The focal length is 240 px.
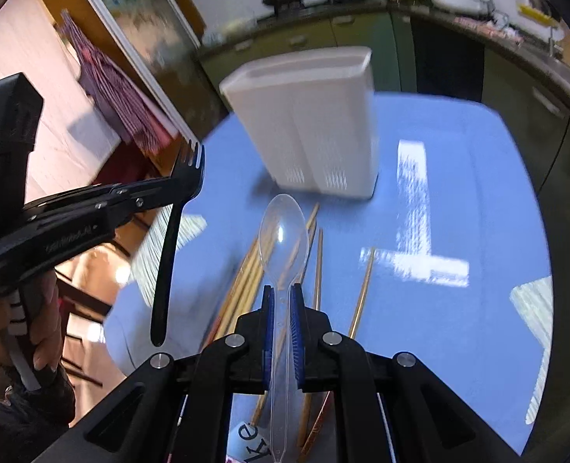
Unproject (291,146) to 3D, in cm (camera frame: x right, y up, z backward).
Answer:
(0.6, 8.4, -22.6)

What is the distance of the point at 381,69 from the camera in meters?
1.24

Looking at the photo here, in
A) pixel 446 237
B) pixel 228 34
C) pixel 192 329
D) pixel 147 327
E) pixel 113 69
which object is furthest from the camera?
pixel 228 34

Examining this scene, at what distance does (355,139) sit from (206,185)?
10.42 inches

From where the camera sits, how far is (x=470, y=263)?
6.98 inches

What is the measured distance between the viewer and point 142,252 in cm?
34.1

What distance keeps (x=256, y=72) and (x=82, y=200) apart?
0.667 ft

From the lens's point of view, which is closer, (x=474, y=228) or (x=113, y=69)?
(x=474, y=228)

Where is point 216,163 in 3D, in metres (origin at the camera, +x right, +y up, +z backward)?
(-0.121, 0.120, -0.400)

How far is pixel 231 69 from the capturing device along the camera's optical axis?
1264 millimetres

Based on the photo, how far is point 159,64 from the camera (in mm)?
868

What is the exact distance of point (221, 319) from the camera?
23.0cm

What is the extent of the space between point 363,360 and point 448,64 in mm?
1191

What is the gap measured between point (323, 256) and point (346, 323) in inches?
2.83

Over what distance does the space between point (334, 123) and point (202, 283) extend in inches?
8.72

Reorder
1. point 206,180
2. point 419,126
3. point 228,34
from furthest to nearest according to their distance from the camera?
point 228,34, point 206,180, point 419,126

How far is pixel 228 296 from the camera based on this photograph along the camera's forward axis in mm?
243

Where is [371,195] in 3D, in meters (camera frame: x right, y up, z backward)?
(0.093, 0.039, -0.245)

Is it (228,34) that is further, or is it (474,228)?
(228,34)

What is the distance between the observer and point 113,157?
3.341ft

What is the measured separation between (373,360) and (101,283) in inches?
82.27

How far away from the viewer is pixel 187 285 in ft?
0.90

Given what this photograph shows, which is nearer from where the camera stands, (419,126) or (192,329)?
(192,329)
